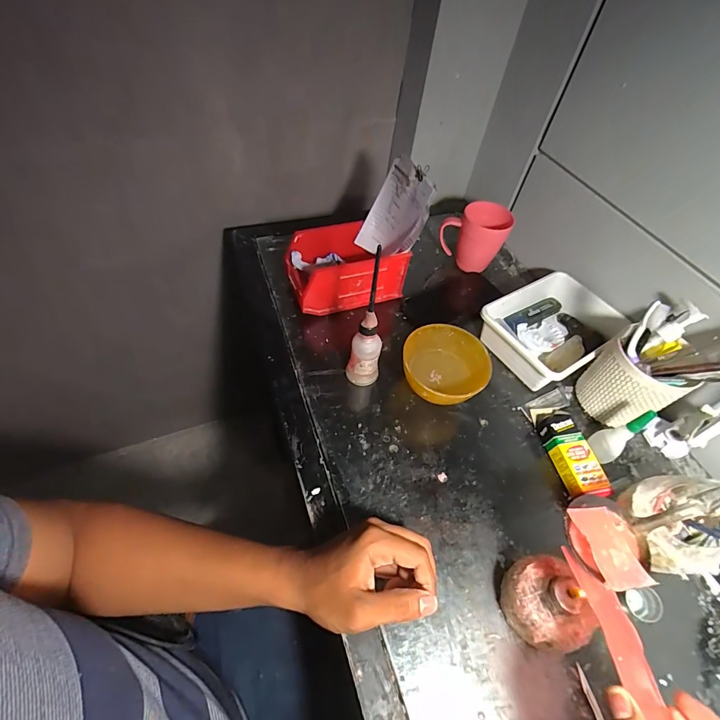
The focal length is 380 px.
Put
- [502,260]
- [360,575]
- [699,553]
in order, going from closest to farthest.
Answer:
[360,575], [699,553], [502,260]

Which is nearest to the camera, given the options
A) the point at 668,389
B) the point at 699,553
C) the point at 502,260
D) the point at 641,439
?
the point at 699,553

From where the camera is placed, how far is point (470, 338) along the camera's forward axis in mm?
502

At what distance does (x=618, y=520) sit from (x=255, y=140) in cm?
70.8

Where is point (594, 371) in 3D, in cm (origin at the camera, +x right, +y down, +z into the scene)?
(30.4, 1.5, 49.2)

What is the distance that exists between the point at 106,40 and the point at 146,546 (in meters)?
0.593

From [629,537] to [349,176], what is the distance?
0.729m

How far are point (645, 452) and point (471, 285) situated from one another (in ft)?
1.084

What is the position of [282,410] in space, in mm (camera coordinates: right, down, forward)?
(-98, 64, 481)

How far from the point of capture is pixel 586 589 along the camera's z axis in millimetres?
298

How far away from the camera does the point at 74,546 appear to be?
0.341 metres

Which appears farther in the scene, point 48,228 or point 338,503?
point 48,228

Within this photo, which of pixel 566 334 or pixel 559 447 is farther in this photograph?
pixel 566 334

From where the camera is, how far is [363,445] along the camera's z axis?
46.2 centimetres

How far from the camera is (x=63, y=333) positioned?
956 mm

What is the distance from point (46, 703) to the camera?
193 millimetres

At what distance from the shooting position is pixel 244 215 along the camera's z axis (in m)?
0.801

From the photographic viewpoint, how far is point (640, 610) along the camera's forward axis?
1.224 feet

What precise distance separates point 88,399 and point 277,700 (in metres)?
0.948

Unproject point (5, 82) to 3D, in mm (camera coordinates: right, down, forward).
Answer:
(-504, -394, 539)

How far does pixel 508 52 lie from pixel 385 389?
1.916 ft

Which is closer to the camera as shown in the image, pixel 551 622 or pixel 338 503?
pixel 551 622

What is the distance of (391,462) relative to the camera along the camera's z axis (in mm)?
451
